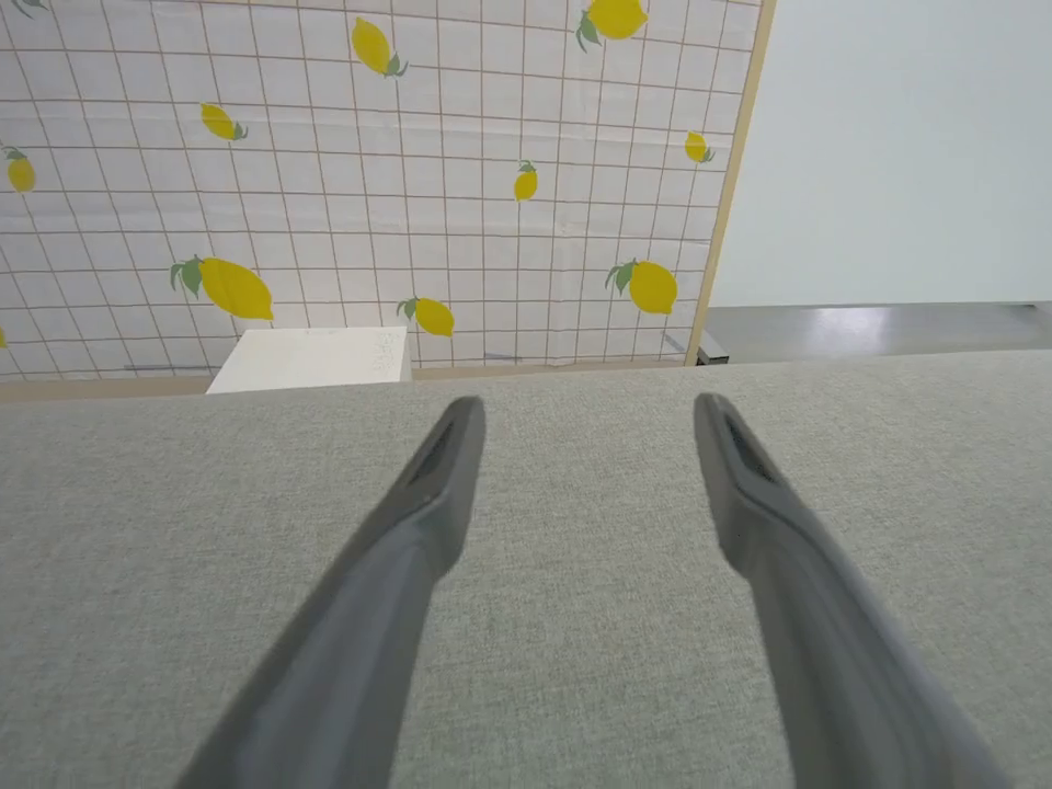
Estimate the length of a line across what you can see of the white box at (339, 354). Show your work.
True size ≈ 23.4 cm
Opposite edges: (225, 362), (405, 350)
Size in the image = √((405 − 225)² + (362 − 350)²) = 180 px
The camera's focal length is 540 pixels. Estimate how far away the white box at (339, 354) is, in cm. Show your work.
Distance from the camera = focal length × true size / size in the image = 540 × 23.4 / 180 = 70.2 cm
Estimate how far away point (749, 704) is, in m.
0.160
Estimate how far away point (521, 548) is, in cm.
20.6
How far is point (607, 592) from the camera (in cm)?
19.1
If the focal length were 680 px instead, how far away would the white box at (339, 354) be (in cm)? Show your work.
Distance from the camera = focal length × true size / size in the image = 680 × 23.4 / 180 = 88.4 cm
